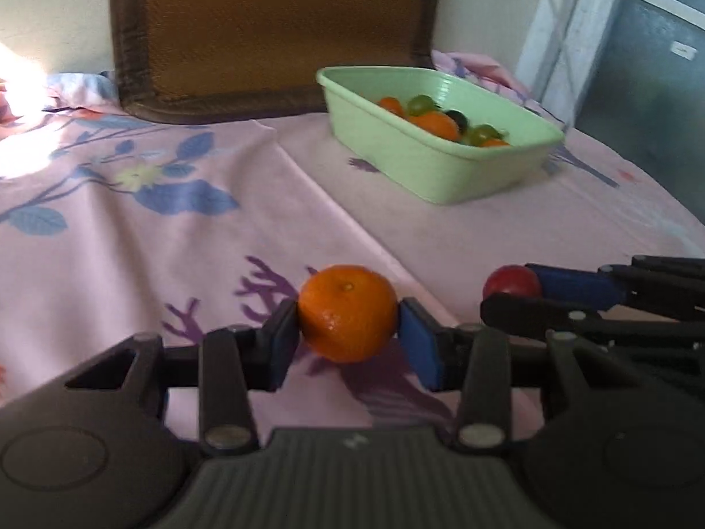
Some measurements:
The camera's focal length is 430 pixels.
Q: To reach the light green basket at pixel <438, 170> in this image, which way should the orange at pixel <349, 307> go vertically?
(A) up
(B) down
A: (A) up
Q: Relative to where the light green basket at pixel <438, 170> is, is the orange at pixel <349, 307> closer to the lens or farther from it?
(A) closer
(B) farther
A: (A) closer
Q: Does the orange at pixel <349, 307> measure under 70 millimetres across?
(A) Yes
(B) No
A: (A) Yes
